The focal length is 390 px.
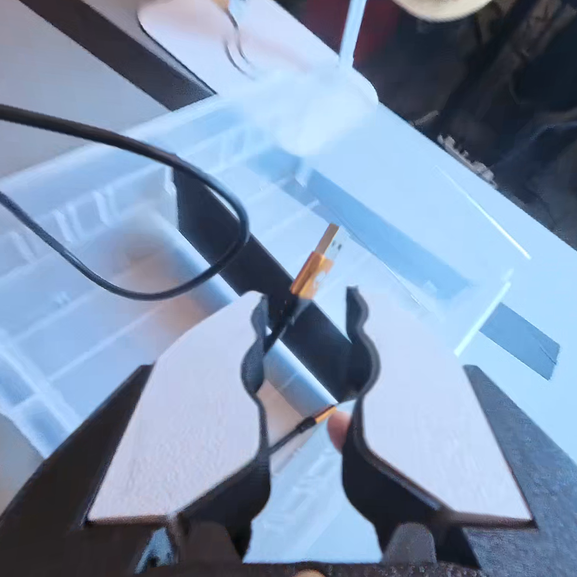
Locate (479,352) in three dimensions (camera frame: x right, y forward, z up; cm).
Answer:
(17.8, 34.9, -6.1)

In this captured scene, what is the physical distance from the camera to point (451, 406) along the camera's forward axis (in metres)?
0.079

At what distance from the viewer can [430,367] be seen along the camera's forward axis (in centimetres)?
9.0

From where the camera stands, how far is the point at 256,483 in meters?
0.069

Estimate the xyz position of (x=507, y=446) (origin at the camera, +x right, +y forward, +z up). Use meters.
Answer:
(0.041, 0.069, -0.030)

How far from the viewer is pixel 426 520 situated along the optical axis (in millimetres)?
59

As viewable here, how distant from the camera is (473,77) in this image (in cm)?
115.4

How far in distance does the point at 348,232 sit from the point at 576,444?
282 millimetres

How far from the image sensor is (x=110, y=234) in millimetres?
265

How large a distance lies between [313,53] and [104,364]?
40.7 cm

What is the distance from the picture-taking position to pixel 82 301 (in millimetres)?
281

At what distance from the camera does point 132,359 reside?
27.0 cm

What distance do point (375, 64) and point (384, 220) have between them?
1.718 metres

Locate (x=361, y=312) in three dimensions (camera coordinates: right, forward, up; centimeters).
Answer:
(2.2, 11.4, -0.8)

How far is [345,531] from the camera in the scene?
0.824 ft

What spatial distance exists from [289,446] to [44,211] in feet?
0.664

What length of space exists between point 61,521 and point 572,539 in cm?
7.9

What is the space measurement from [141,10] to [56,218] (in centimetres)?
32.4
